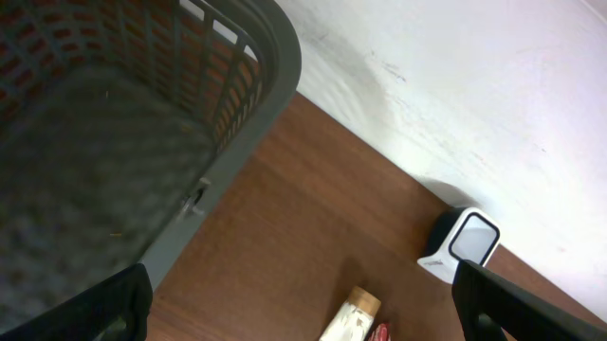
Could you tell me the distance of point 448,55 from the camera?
0.369 metres

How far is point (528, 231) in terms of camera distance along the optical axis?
0.562 meters

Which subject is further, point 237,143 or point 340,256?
point 340,256

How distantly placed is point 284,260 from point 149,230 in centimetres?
20.1

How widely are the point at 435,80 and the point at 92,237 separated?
484mm

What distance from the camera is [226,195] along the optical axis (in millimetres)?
482

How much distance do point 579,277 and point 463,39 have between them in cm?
56.7

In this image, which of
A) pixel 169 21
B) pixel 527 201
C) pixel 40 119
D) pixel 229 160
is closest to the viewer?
pixel 229 160

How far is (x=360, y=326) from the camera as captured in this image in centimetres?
46.0

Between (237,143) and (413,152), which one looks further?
(413,152)

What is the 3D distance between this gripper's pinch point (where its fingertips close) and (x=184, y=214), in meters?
0.124

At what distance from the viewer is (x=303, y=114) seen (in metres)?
0.564

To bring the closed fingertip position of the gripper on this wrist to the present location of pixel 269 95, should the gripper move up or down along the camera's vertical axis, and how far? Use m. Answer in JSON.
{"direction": "up", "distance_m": 0.092}

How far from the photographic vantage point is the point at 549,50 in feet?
1.013

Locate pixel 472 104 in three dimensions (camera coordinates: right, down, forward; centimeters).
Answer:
(22.4, -9.0, 40.7)

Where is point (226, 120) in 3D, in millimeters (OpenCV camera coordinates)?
(-100, -67, 397)

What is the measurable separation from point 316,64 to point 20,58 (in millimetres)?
374

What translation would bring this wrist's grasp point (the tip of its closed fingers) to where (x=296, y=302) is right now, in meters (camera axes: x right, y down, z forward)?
(-0.011, 0.168, 0.380)

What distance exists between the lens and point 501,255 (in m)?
0.631

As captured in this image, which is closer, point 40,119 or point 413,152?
point 40,119

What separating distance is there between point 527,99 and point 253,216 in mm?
400

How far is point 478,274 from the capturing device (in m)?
0.086

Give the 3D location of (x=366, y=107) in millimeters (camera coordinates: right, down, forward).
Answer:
(105, -109, 517)

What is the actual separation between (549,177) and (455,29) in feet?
0.885

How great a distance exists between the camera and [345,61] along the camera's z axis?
0.460m

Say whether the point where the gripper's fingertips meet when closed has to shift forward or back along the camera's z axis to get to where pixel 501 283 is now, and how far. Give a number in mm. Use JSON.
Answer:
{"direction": "back", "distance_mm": 17}

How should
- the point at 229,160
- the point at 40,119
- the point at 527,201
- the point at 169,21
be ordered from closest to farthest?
the point at 229,160, the point at 169,21, the point at 40,119, the point at 527,201
